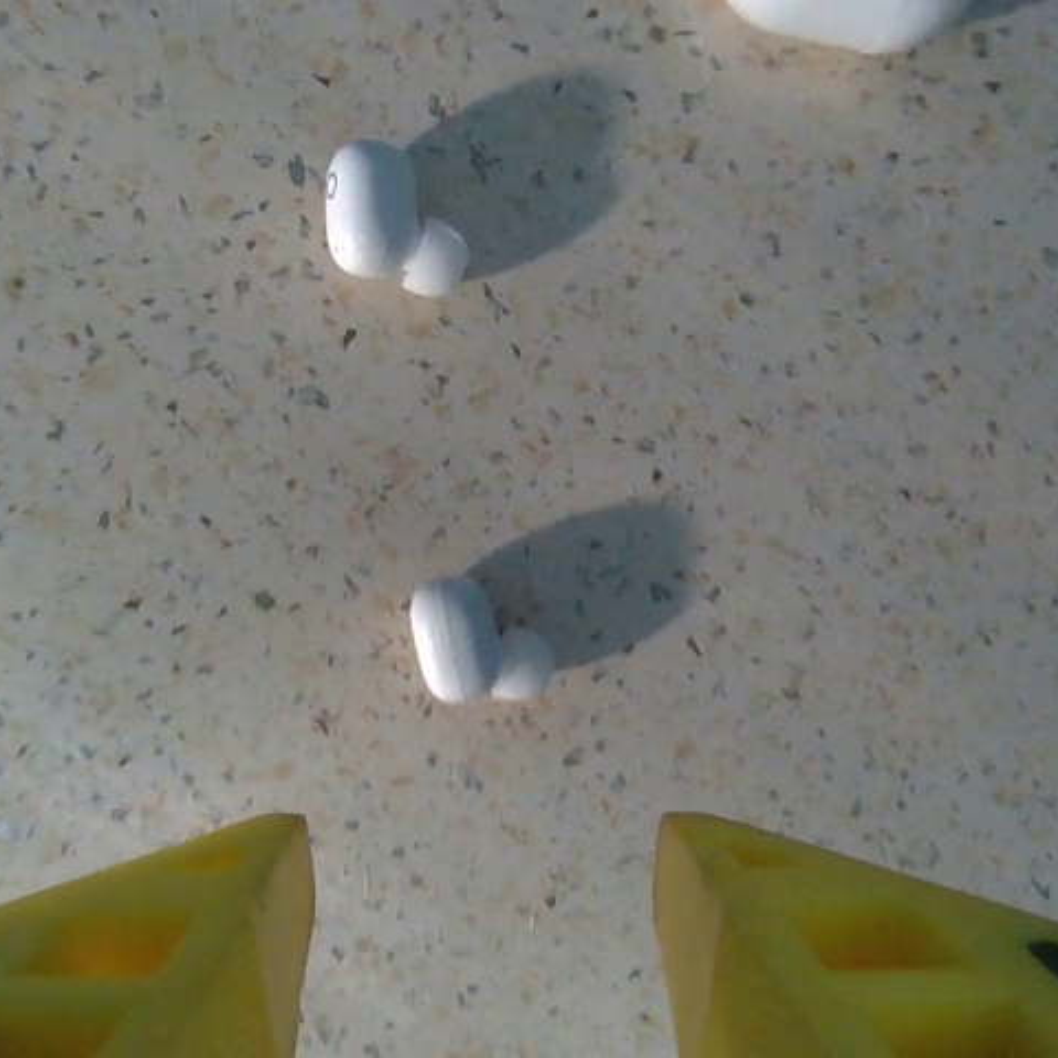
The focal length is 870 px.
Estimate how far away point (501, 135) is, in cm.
14.9
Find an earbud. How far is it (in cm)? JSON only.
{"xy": [375, 236], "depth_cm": 13.6}
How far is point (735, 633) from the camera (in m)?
0.159
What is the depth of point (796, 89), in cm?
15.2
